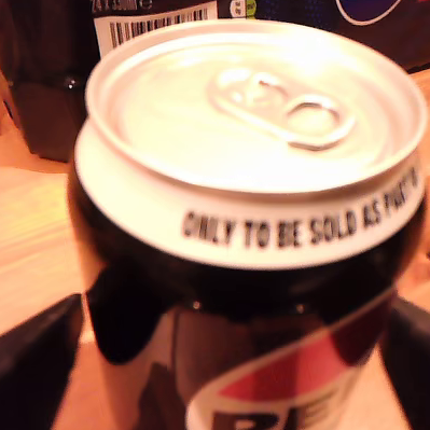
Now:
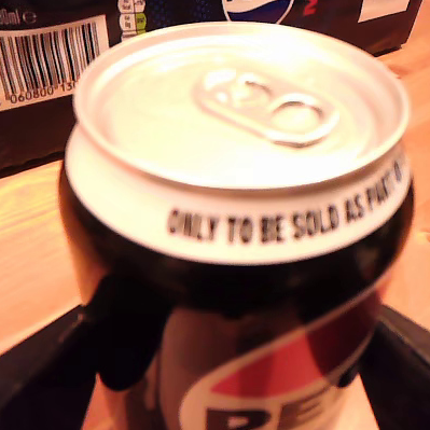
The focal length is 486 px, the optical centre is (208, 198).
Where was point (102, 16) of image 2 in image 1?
[214, 2]
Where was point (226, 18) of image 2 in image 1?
[336, 4]
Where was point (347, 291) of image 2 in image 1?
on the gripper
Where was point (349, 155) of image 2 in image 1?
moved
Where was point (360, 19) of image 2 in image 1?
out of view
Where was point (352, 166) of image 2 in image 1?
moved
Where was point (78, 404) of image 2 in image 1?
on the gripper
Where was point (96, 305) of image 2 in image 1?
on the gripper
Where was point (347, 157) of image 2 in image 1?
moved
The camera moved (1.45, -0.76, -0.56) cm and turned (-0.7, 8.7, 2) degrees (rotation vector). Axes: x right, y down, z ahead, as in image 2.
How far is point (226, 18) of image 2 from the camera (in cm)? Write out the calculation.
Match in image 1: (336, 4)
Lens distortion: small
With the camera's turn undone = (336, 4) rotated by (0.7, -8.7, -2) degrees = (253, -1)
Disparity in x = 253 - 226 = 27 px
Pixels from centre = 253 - 208 = 45 px
Depth = (focal length * move right - pixels from centre * move ahead) / disparity = (486 * 1.45 - 45 * (-0.56)) / 27 = (704.7 - (-25.2)) / 27 = 729.9 / 27 = 27.0 cm
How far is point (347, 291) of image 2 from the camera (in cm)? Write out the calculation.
Match in image 1: it moves with the camera, so can't triangulate
Estimated depth ≈ 7.1 cm
